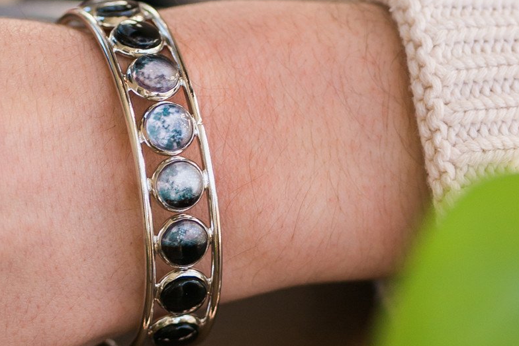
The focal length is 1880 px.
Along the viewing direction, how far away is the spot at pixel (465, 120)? 36.2 cm.
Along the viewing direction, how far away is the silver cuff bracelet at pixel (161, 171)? 35.4 cm.
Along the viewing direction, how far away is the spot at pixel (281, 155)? 37.0 cm.
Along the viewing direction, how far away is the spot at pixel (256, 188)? 36.7 cm.
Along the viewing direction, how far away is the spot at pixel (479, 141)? 36.2 cm.
